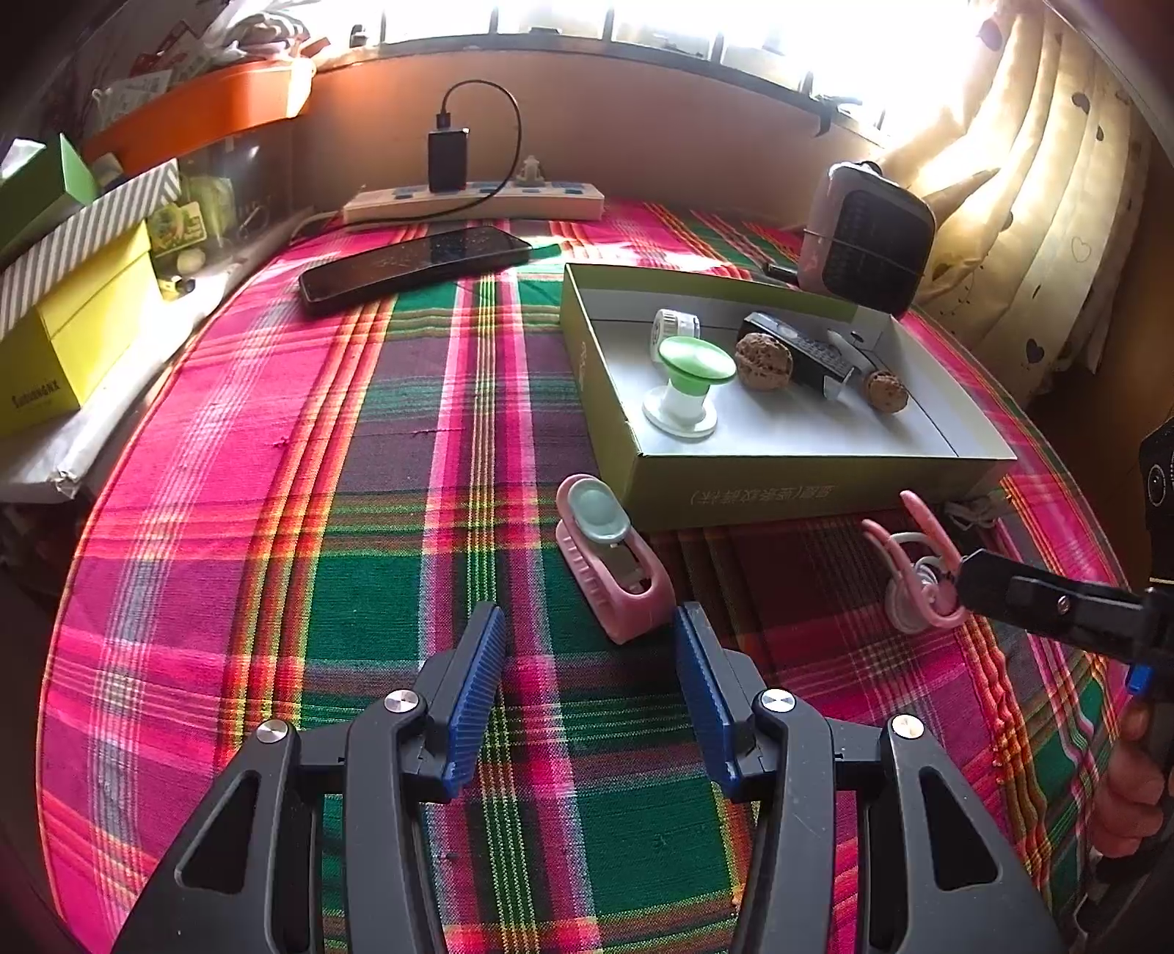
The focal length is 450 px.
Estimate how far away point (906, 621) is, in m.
0.14
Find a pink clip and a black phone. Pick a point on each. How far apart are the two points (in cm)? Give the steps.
Pink clip: pixel (633, 604), depth ≈ 11.7 cm
Black phone: pixel (458, 253), depth ≈ 27.0 cm
Difference in the image plane ≈ 22.1 cm
Depth difference = 27.0 - 11.7 = 15.3 cm
Straight-line distance = √(difference in the image plane² + depth difference²) = √(22.1² + 15.3²) = 26.9 cm
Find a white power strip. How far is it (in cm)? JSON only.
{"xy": [556, 200], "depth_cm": 36.3}
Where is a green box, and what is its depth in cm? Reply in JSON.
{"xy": [723, 475], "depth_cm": 13.3}
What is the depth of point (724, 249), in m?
0.39
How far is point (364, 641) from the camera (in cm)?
11.8
